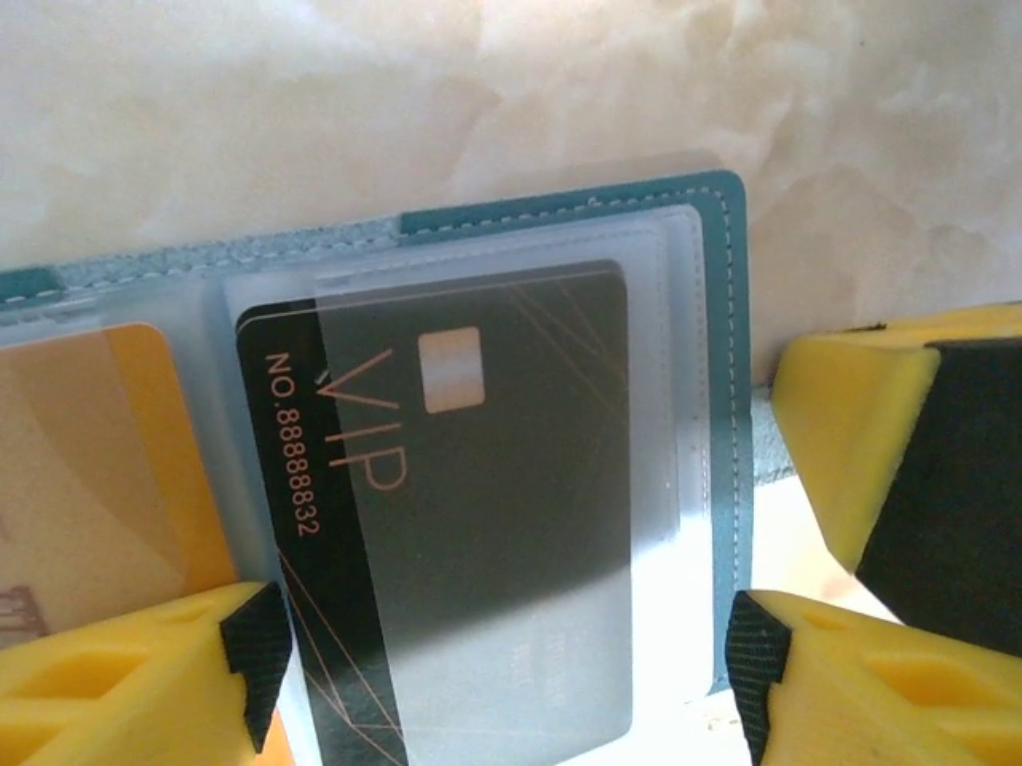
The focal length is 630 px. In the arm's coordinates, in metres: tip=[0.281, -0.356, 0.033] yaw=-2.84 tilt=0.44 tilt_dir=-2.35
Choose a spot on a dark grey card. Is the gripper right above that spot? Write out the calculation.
Dark grey card: at (479, 607)
Going straight down, the gripper lands at: (479, 579)
Offset right in the image ≈ 0.000 m
Offset up in the image ≈ -0.006 m
Image right, in the arm's axes = (cos(yaw), sin(yaw)) = (cos(-2.84), sin(-2.84)) = (-0.955, -0.297)
Image up, in the arm's axes = (-sin(yaw), cos(yaw)) = (0.297, -0.955)
Move = offset right × image right + offset up × image up = 0.000 × (-0.955, -0.297) + (-0.006) × (0.297, -0.955) = (-0.002, 0.006) m
New position = tip + move = (0.281, -0.356) + (-0.002, 0.006) = (0.279, -0.350) m
Distance to move = √((-0.002)² + 0.006²) = 0.006 m
Lined up (within 0.02 m)? 0.006 < 0.02, so yes
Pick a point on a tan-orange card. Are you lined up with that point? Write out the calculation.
Tan-orange card: at (112, 461)
Going straight down, the gripper lands at: (479, 579)
Offset right in the image ≈ -0.051 m
Offset up in the image ≈ 0.025 m
Image right, in the arm's axes = (cos(yaw), sin(yaw)) = (cos(-2.84), sin(-2.84)) = (-0.955, -0.297)
Image up, in the arm's axes = (-sin(yaw), cos(yaw)) = (0.297, -0.955)
Move = offset right × image right + offset up × image up = -0.051 × (-0.955, -0.297) + 0.025 × (0.297, -0.955) = (0.056, -0.009) m
New position = tip + move = (0.281, -0.356) + (0.056, -0.009) = (0.337, -0.365) m
Distance to move = √(0.056² + (-0.009)²) = 0.057 m
Lined up (within 0.02 m)? 0.057 ≥ 0.02, so no
